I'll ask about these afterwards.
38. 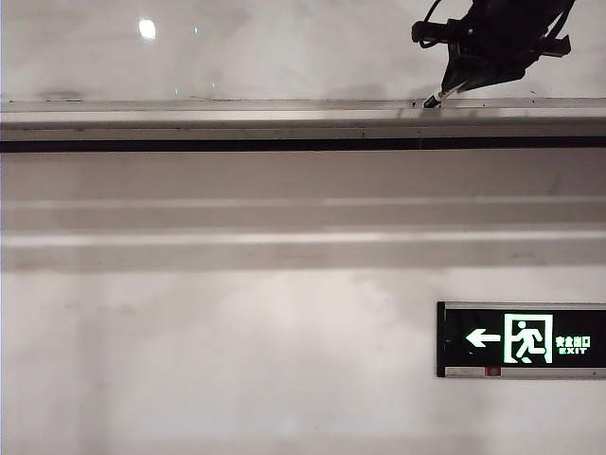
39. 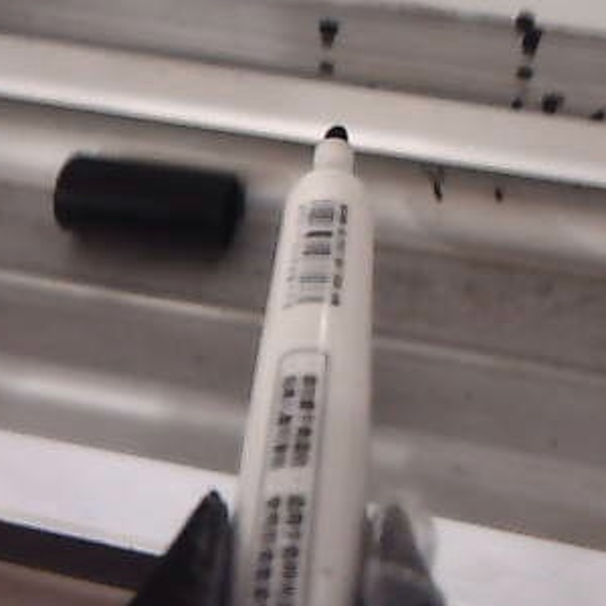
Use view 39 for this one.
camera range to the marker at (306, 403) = 4 in
